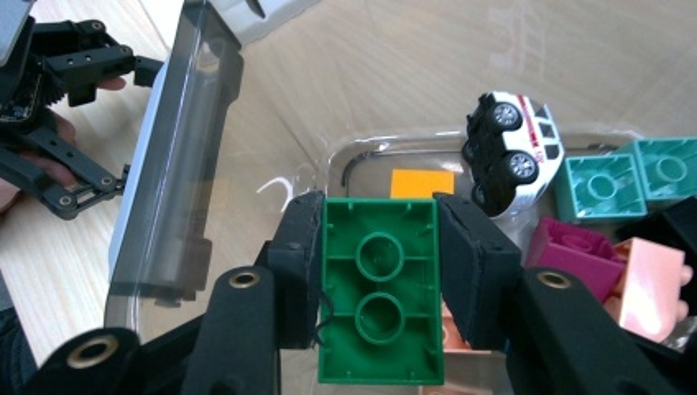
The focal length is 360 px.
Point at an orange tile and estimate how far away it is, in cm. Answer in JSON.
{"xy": [421, 181], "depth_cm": 18.4}
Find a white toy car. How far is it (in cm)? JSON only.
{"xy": [508, 152], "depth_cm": 17.0}
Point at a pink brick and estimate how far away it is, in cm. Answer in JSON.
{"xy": [650, 285], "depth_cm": 15.0}
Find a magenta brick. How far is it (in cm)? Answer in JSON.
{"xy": [567, 250], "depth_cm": 16.3}
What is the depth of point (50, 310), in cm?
23.8
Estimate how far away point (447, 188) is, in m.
0.181
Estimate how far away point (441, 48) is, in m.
0.252
